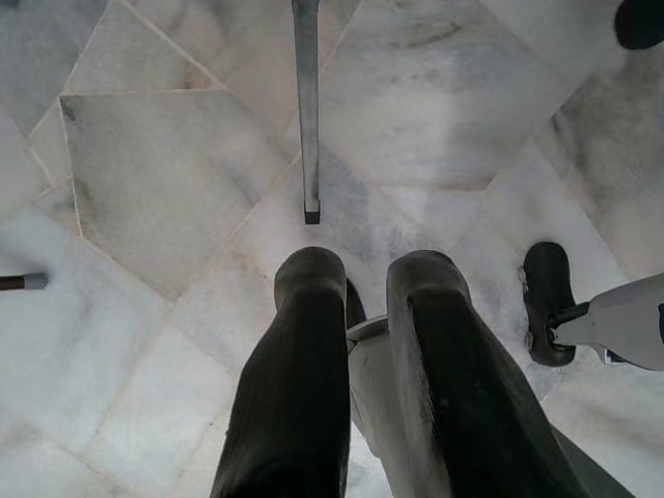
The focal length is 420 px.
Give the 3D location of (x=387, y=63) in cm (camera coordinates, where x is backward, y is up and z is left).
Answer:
(-61.0, 26.9, -7.4)

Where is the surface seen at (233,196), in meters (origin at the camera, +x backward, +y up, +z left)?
(-0.611, 0.075, 0.150)

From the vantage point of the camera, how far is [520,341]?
0.642 m

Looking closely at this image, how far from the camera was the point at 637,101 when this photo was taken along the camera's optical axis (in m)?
0.629

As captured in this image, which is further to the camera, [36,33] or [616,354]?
[36,33]

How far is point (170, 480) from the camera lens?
638 millimetres

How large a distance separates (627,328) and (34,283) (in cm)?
74.9

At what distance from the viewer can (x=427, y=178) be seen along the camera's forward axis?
2.044 ft

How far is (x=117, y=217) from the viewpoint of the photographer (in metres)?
0.606

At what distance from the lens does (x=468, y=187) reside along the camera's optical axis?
2.054ft

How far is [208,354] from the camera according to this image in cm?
62.5

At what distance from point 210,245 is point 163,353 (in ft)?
0.579

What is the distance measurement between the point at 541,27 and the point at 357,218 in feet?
1.282

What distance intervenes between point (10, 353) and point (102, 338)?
0.133m

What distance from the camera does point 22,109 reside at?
1.936 ft

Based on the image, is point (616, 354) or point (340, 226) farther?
point (340, 226)

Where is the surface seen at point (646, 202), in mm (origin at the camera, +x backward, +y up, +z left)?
(-641, 70, -476)

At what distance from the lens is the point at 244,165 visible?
1.995ft

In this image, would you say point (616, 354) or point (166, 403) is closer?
point (616, 354)

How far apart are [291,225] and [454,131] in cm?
27.9

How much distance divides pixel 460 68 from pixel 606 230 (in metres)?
0.332
